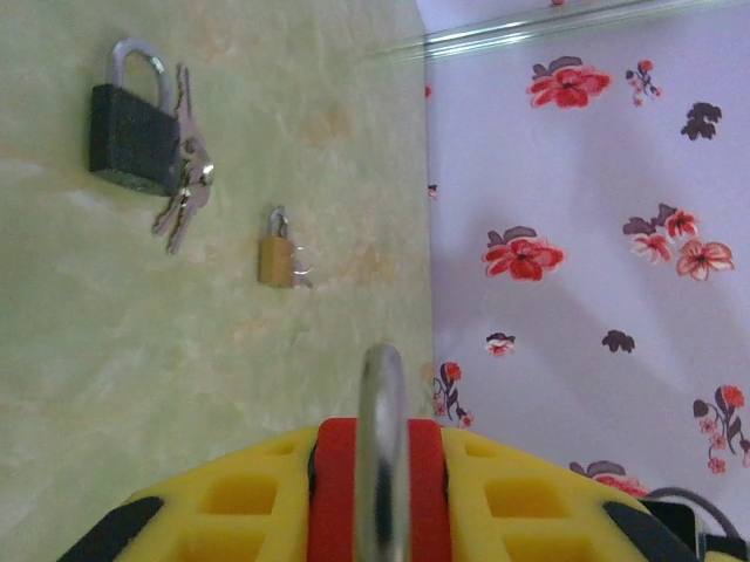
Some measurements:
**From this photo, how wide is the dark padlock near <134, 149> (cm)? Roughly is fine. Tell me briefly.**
Just about 3 centimetres.

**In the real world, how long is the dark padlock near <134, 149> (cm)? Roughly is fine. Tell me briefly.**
5 centimetres, roughly.

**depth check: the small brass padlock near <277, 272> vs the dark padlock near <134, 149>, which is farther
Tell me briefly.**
The small brass padlock is the farther one.

